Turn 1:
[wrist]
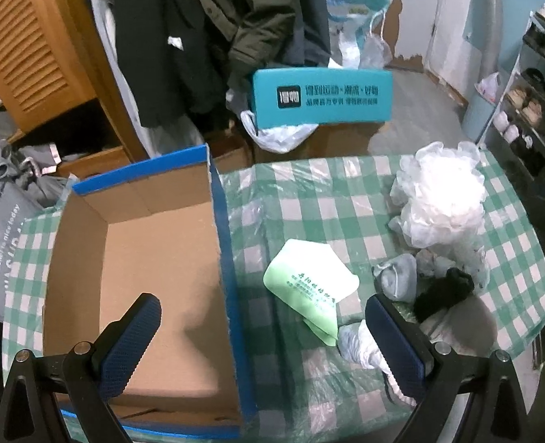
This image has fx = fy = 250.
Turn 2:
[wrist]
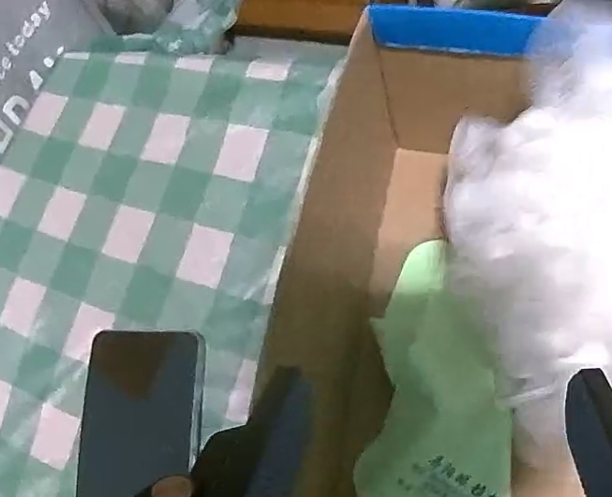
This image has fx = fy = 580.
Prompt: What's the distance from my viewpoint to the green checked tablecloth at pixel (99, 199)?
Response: 37.8 centimetres.

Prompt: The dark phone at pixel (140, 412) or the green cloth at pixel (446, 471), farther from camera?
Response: The dark phone.

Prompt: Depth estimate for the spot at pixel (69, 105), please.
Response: 41.2 centimetres.

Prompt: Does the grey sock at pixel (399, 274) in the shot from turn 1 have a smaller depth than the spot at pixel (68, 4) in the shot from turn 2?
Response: Yes.

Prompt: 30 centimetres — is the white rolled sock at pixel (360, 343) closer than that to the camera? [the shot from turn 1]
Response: Yes.

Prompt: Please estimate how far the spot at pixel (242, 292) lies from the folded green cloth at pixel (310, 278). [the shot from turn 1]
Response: 8.6 centimetres.

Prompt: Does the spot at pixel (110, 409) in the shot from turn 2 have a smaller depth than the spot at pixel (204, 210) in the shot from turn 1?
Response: Yes.

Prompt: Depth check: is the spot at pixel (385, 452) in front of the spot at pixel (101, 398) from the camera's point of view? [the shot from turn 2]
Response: Yes.

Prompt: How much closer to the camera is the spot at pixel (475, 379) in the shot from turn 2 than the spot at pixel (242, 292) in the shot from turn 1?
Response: 4.5 centimetres.

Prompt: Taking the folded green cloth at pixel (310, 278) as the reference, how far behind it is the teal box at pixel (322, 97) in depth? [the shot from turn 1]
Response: 20.9 centimetres.

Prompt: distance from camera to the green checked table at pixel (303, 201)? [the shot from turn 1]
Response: 36.5 centimetres.

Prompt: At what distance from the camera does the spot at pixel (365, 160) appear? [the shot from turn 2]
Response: 27.1 centimetres.

